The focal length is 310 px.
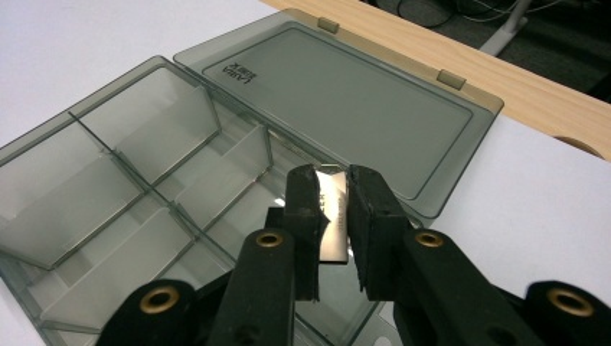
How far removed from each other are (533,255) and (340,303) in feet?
0.367

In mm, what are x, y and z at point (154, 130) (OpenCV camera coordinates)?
(-84, -24, 175)

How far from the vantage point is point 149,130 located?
17.2 cm

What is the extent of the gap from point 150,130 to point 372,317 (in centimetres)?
14.7

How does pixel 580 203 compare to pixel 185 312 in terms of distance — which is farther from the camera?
pixel 580 203

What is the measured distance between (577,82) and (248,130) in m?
1.497

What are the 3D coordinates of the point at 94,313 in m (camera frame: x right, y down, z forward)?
(-0.095, 0.064, 0.140)

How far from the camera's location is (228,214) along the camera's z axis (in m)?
0.186

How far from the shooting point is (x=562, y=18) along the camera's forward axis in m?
1.412

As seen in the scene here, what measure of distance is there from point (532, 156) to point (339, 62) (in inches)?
6.03

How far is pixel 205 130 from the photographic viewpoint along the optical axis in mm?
207

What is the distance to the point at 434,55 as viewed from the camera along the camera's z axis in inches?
11.81

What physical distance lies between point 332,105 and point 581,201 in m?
0.167

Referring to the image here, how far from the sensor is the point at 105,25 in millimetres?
292

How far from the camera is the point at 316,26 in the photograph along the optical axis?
28.1 centimetres

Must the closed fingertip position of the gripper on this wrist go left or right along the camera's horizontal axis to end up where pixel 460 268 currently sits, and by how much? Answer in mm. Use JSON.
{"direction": "right", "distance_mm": 21}

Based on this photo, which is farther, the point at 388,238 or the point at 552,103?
the point at 552,103

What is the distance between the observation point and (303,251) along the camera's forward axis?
0.243 ft

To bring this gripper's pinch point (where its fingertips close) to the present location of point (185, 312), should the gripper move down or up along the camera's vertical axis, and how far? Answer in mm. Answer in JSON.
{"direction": "down", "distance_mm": 18}

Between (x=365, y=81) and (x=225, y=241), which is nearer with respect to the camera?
(x=225, y=241)

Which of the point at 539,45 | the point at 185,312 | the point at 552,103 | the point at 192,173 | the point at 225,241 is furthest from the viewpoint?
the point at 539,45

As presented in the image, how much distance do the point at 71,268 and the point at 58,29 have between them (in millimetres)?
242

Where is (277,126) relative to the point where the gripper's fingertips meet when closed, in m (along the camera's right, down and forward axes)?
(-0.024, -0.032, 0.062)

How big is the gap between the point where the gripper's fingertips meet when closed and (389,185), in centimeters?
8.5

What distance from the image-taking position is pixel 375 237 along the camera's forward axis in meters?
0.074

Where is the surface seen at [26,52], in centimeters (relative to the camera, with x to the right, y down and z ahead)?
(-24.1, -10.4, 26.9)

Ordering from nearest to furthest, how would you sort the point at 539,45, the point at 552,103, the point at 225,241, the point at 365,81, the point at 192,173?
the point at 225,241, the point at 192,173, the point at 365,81, the point at 552,103, the point at 539,45
